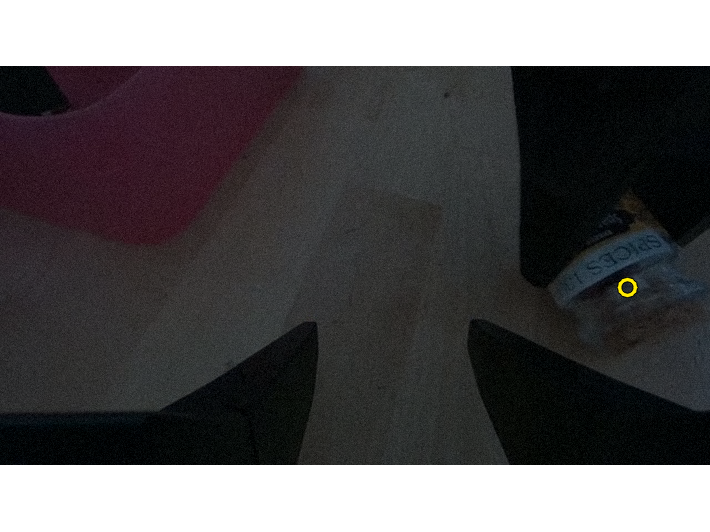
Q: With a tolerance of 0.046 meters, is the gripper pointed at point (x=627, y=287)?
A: No
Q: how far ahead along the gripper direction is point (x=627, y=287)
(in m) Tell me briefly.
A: Depth-wise, along the approach, point (x=627, y=287) lies in front of the fingers by 0.008 meters.
